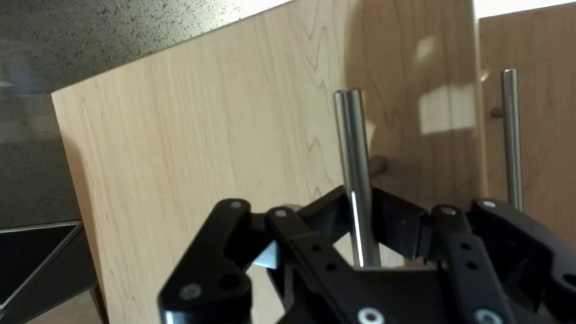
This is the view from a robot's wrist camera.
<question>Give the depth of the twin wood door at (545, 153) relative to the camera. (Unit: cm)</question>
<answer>32.1 centimetres</answer>
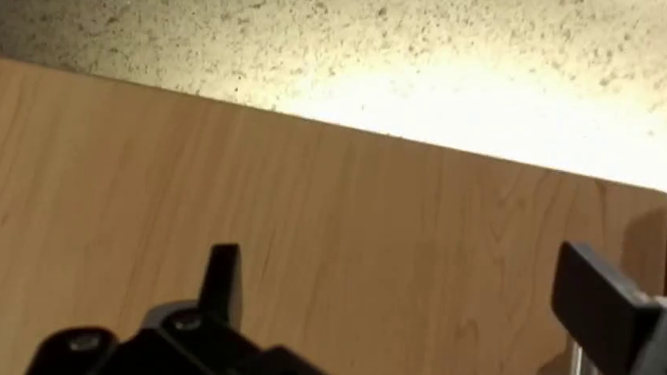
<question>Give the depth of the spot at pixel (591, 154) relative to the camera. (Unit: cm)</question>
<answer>59.6 centimetres</answer>
